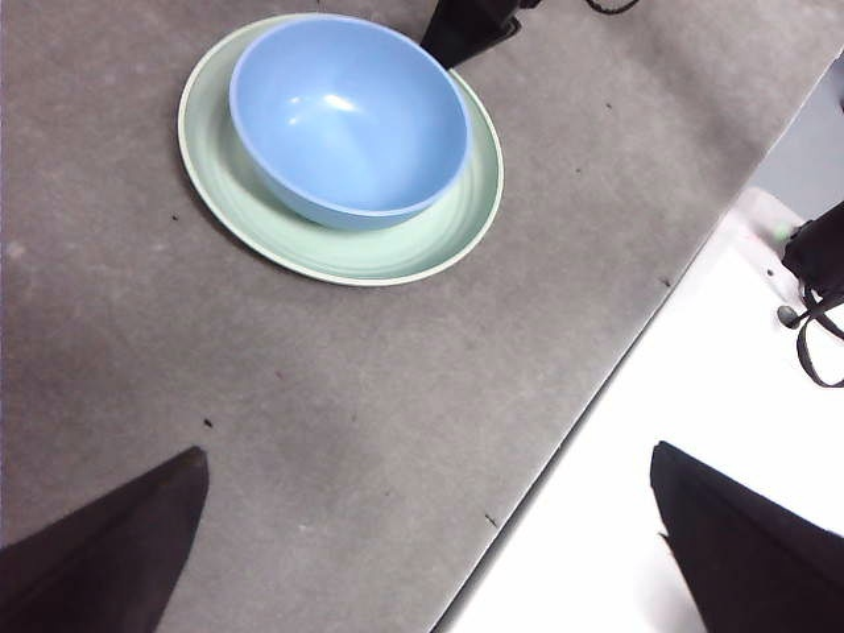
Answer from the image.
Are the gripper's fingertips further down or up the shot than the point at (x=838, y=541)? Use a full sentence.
The gripper's fingertips are further up in the shot.
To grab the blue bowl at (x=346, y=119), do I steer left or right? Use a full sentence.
The lateral correction needed for the blue bowl at (x=346, y=119) is to the left.
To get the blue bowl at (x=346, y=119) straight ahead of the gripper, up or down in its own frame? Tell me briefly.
Move the gripper up.
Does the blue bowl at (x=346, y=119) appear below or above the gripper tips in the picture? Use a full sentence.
The blue bowl at (x=346, y=119) appears above the gripper tips in the picture.
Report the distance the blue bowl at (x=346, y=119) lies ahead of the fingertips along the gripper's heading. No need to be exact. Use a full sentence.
In the gripper's forward direction, the gap from the tips to the blue bowl at (x=346, y=119) measures 12 in.
